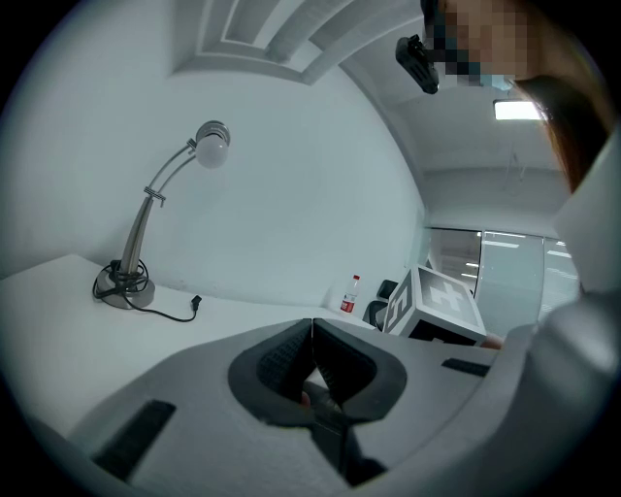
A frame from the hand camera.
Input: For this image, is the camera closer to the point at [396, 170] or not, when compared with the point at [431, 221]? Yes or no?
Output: yes
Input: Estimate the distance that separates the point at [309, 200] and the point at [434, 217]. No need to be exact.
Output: 2.6 metres
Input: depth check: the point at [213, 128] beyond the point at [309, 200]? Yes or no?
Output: no
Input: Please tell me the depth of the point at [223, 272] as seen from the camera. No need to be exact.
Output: 0.5 metres
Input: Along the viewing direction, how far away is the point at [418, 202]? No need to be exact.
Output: 1.7 metres
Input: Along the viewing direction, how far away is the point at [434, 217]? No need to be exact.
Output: 2.1 metres
